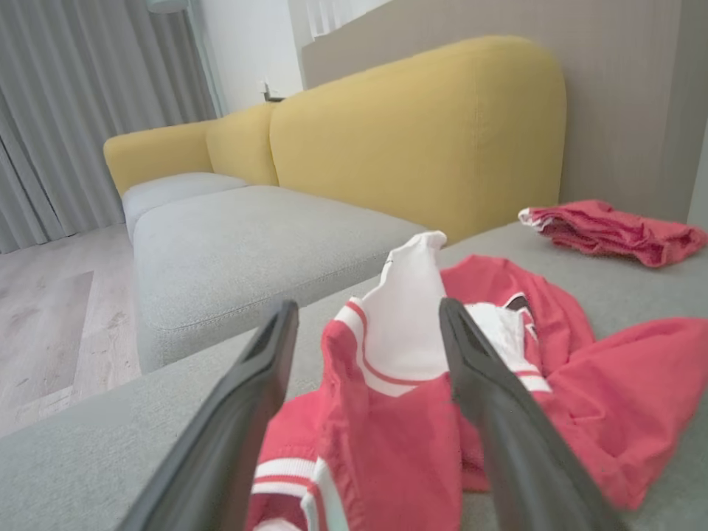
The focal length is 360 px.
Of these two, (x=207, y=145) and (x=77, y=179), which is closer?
(x=207, y=145)

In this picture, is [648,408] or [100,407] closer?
[648,408]

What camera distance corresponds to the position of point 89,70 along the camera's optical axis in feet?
9.232

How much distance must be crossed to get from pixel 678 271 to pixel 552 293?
207 millimetres

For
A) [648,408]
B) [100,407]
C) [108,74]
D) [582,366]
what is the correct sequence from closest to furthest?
[648,408], [582,366], [100,407], [108,74]

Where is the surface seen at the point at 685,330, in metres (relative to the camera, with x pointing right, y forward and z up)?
(0.180, 0.183, -0.035)

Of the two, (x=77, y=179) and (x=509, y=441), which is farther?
(x=77, y=179)

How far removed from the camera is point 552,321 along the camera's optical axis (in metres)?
0.245

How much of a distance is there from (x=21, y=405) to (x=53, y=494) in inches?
41.18

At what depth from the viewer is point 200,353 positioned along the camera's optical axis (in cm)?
36.4

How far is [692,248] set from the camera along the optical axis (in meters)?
0.386

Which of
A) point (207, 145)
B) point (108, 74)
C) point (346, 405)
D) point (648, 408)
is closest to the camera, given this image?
point (346, 405)

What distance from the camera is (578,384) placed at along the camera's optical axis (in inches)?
7.47

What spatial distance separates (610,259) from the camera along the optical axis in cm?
40.1

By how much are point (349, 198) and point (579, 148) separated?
2.006 feet

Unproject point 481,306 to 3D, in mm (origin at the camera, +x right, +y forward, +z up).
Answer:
(83, 232, -27)

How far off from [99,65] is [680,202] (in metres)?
3.692

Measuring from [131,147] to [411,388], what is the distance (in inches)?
110.82

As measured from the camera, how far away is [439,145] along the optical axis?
74.7 cm

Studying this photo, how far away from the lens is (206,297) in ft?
1.835

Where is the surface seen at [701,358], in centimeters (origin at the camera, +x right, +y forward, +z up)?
(17.9, 17.1, -4.7)

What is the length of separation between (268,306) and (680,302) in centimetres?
49.9

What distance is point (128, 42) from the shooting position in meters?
2.899
